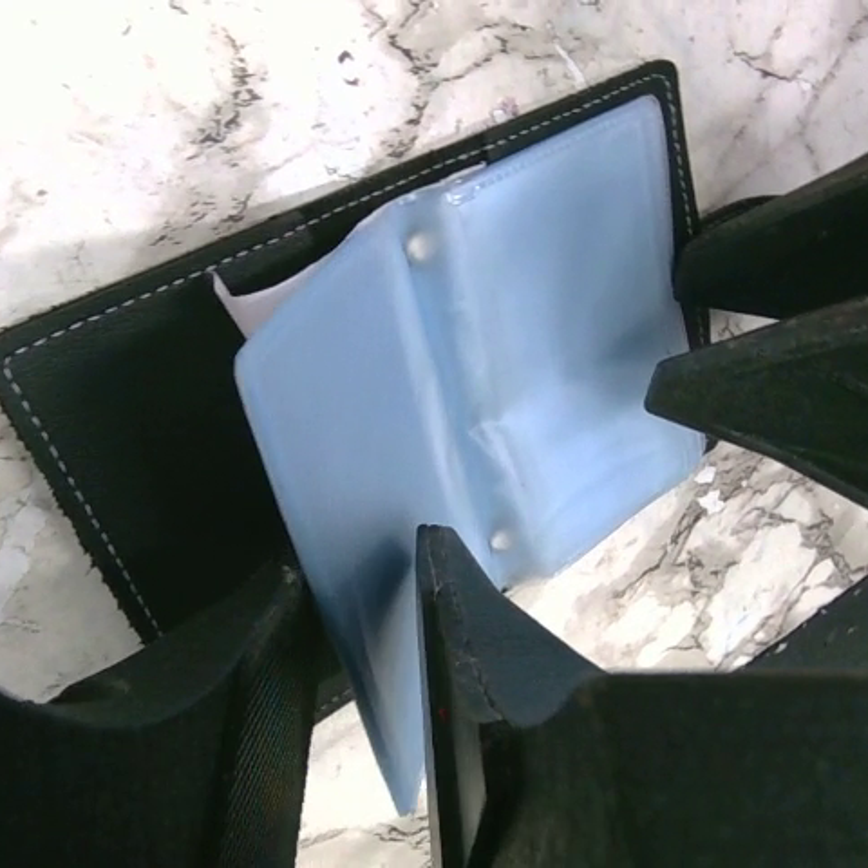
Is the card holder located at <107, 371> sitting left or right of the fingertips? For the card holder located at <107, 371>, it's left.
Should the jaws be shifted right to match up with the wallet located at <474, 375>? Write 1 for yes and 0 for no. 1
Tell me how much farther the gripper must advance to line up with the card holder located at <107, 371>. Roughly 1.1 centimeters.
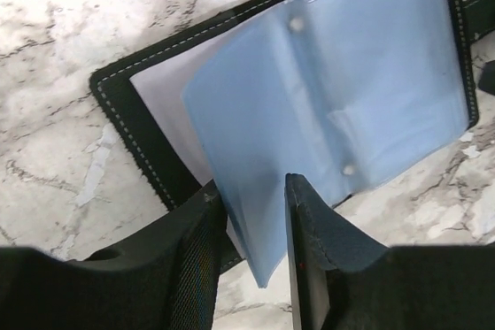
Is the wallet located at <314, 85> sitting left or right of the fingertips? For the wallet located at <314, 85>, it's right.
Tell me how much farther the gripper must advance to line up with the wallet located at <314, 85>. Roughly 3.6 centimeters.
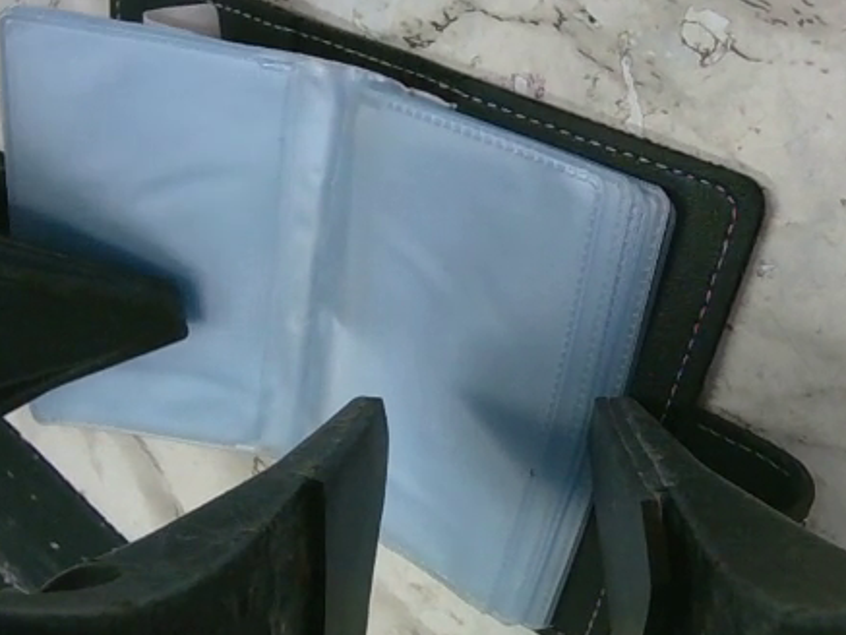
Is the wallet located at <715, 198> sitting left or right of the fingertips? For the wallet located at <715, 198>, it's right.
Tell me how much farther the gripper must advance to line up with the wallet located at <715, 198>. Roughly 1.7 centimeters.
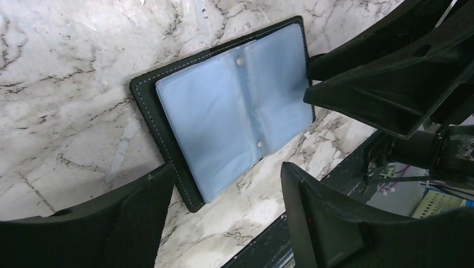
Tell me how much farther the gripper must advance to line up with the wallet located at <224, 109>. Roughly 4.4 centimeters.
